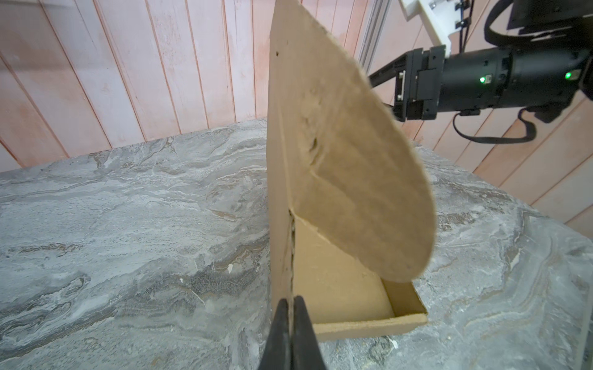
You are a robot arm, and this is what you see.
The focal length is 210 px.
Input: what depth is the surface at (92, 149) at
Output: about 43.6 centimeters
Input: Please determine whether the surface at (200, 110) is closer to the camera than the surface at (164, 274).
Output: no
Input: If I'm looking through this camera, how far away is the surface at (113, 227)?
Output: about 32.0 centimeters
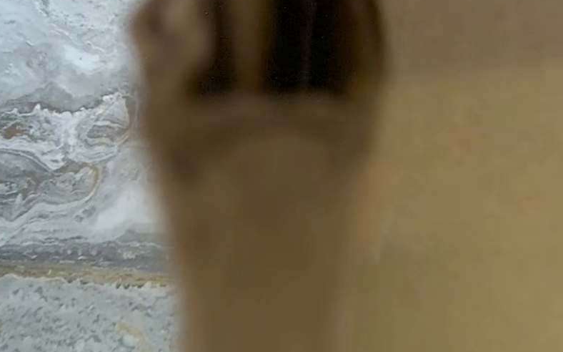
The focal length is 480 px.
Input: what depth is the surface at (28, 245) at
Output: about 17.8 centimeters
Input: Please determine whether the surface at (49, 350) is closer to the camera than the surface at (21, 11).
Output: yes
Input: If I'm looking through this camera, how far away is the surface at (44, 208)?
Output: about 18.1 centimeters
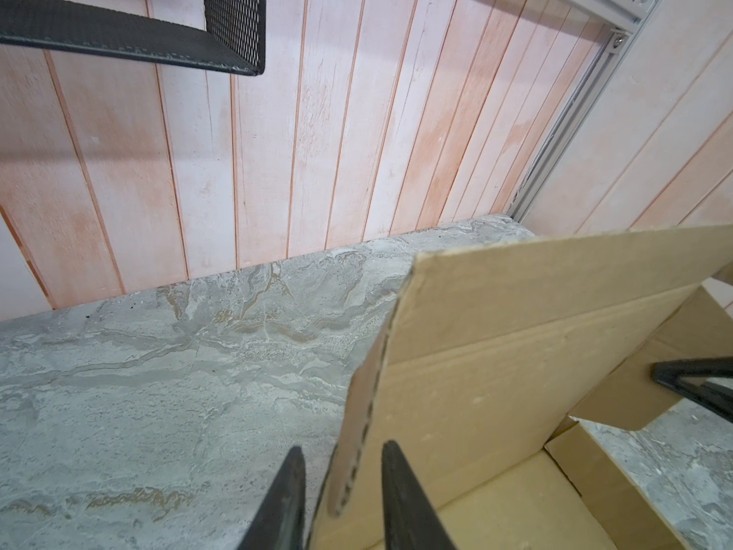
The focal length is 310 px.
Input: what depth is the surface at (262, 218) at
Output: about 41.1 centimeters
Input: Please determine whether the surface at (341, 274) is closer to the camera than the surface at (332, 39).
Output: no
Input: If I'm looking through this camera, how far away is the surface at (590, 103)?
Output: about 67.4 centimeters
